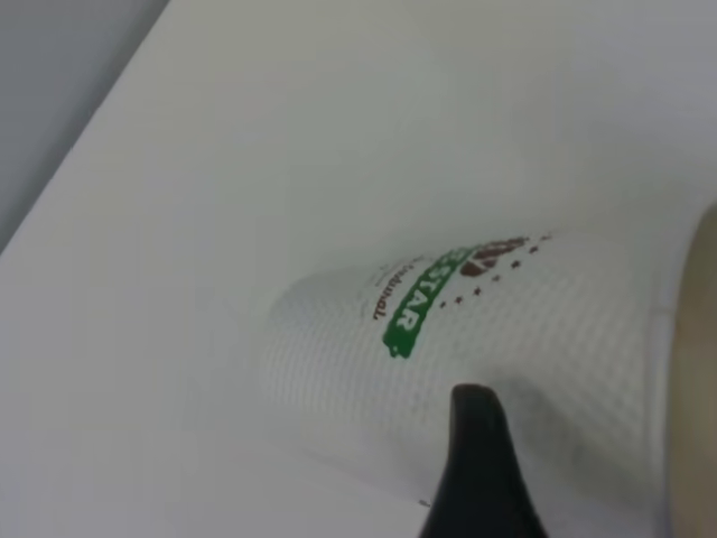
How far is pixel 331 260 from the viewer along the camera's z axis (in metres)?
0.261

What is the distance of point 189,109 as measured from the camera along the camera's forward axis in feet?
0.988

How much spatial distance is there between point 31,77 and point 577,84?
10.23 inches

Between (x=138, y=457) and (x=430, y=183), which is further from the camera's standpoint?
(x=138, y=457)

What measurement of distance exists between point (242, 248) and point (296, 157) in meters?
0.044

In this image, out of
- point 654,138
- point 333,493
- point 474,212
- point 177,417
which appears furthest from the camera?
point 177,417

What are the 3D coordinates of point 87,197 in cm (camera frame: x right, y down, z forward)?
(-13.4, -3.8, 33.4)

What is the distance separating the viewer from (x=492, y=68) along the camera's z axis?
9.12 inches

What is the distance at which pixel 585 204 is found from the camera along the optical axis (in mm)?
214

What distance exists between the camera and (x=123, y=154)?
0.322 metres

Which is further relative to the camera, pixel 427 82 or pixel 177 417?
pixel 177 417

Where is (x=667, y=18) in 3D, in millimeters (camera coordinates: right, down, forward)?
(89, -77, 205)

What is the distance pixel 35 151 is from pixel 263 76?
151 mm

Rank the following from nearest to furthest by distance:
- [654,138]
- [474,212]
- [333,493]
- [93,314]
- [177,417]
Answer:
[654,138] → [474,212] → [333,493] → [177,417] → [93,314]

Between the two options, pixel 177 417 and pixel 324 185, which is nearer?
pixel 324 185

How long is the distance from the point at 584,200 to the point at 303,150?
111 millimetres

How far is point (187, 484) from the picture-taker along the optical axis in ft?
0.964

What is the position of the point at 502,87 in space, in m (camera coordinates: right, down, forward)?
(0.045, -0.063, 0.230)

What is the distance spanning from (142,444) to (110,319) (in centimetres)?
6.0

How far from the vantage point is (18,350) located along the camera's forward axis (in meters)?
0.357

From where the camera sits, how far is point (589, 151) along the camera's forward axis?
0.704 ft

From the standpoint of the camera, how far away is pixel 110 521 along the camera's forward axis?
31.6 centimetres

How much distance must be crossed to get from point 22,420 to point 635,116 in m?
0.317
